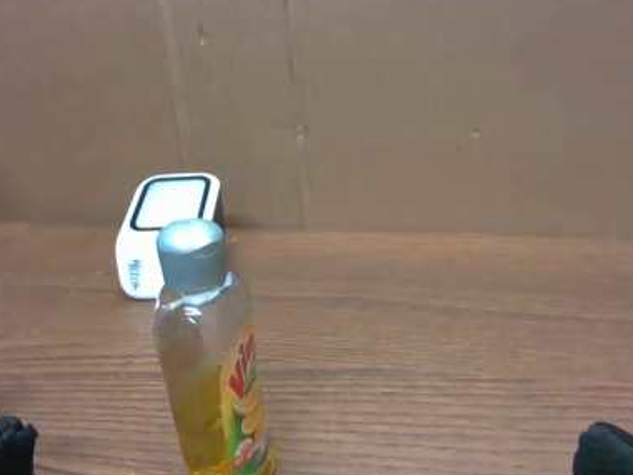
> What is the distance between the camera and point (435,207)? In cm, please. Round it. Use a full sentence.
The distance from the camera to point (435,207) is 61 cm.
> what is distance between point (187,215) and point (435,207)
In cm, please. Round it. Use a full sentence.
Point (187,215) and point (435,207) sit about 27 cm from each other.
> Depth reading at point (49,314)? In cm, please. Round it. Use a full sentence.
The depth of point (49,314) is 51 cm.
> Camera-to-point (187,215) range? In cm, please. Round it. Use a full sentence.
Point (187,215) appears at a camera distance of 52 cm.
> Check: point (164,442) nearer than 20 cm to camera? Yes or no?
No
